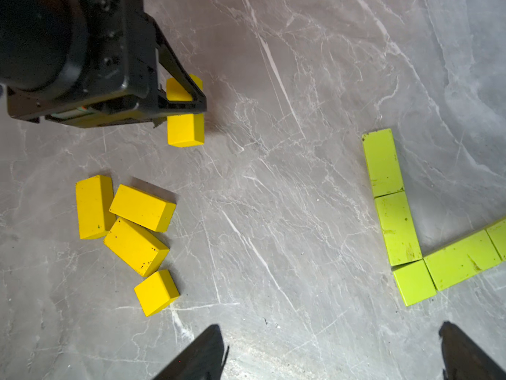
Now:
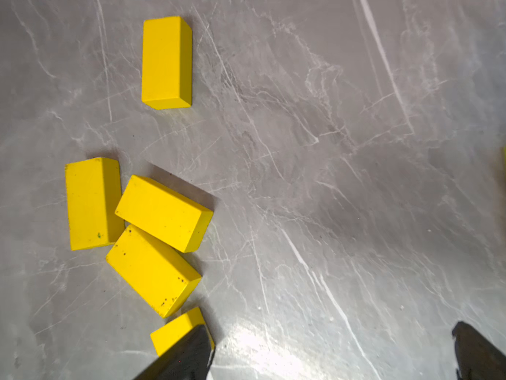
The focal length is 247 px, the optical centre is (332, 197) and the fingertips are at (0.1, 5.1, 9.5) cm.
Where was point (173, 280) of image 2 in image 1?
[148, 250]
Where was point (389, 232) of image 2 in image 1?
[292, 204]
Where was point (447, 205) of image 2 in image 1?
[328, 182]
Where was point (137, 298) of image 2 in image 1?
[126, 268]
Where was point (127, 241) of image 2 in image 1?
[117, 228]
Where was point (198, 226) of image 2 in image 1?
[164, 213]
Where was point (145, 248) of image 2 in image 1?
[129, 231]
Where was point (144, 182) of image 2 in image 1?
[128, 188]
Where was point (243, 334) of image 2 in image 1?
[199, 285]
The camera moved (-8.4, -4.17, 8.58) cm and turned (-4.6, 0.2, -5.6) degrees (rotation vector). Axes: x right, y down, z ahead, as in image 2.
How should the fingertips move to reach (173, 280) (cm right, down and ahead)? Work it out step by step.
Match in image 1: (148, 250)
Lens distortion: small
Corrected for the turn = (148, 250) rotated by (4.6, -0.2, 5.6) degrees = (145, 212)
Disparity in y = 212 − 280 = -68 px
Pixels from centre = 212 − 197 = 15 px
Depth = (focal length × move down − pixels from centre × move ahead) ÷ disparity = (247 × (-4.17) − 15 × 8.58) ÷ (-68) = (-1029.99 − 128.7) ÷ (-68) = -1158.69 ÷ (-68) = 17.0 cm
Right of the camera ≈ -10.9 cm
Down from the camera ≈ 5.4 cm
Offset = (right, down, depth) − fingertips = (-10.9, 5.4, 17.0) − (0.1, 5.1, 9.5) = (-11.0, 0.3, 7.5) cm
Between the fingers? no
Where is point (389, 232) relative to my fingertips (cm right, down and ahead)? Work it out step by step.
Match in image 1: (292, 204)
Lens distortion: small
Corrected for the turn = (292, 204) rotated by (4.6, -0.2, 5.6) degrees = (292, 180)
Disparity in x = 292 − 389 = -97 px
Pixels from centre = 292 − 332 = -40 px
Depth = (focal length × move right − pixels from centre × move ahead) ÷ disparity = (247 × (-8.4) − (-40) × 8.58) ÷ (-97) = (-2074.8 − (-343.2)) ÷ (-97) = -1731.6 ÷ (-97) = 17.9 cm
Right of the camera ≈ 4.1 cm
Down from the camera ≈ 2.3 cm
Offset = (right, down, depth) − fingertips = (4.1, 2.3, 17.9) − (0.1, 5.1, 9.5) = (4.0, -2.8, 8.4) cm
Between the fingers? no
